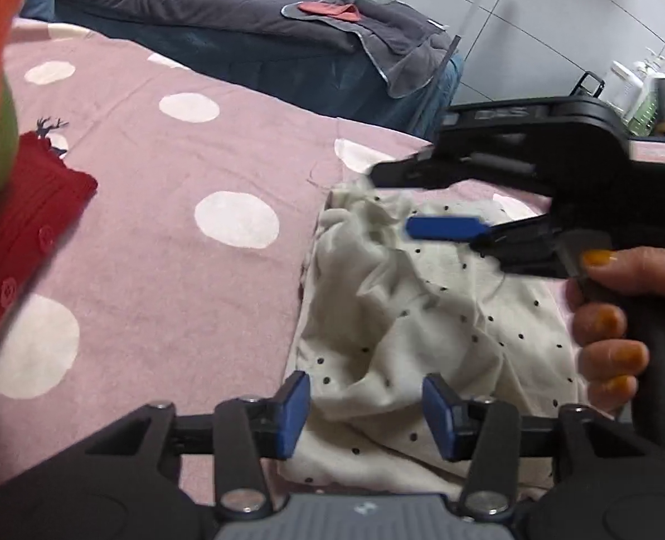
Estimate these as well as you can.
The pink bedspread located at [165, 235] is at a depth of 0.277 meters.
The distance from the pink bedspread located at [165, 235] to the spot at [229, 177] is 0.094 meters.
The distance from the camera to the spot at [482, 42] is 1.246 meters.
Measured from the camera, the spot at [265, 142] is 0.406 meters away.
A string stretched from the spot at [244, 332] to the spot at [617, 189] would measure 0.211 meters.
